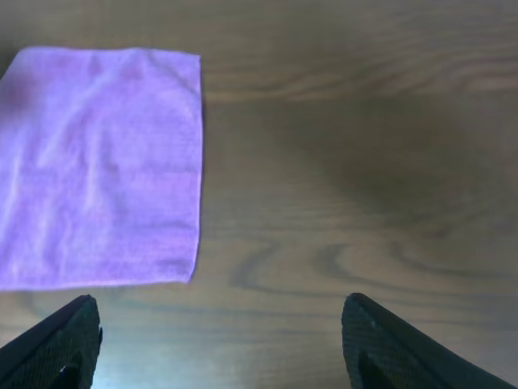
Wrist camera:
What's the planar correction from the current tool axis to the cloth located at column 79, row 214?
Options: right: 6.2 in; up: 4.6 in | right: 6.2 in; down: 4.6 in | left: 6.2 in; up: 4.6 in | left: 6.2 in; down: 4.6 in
left: 6.2 in; down: 4.6 in

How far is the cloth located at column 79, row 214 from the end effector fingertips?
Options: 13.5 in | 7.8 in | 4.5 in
13.5 in

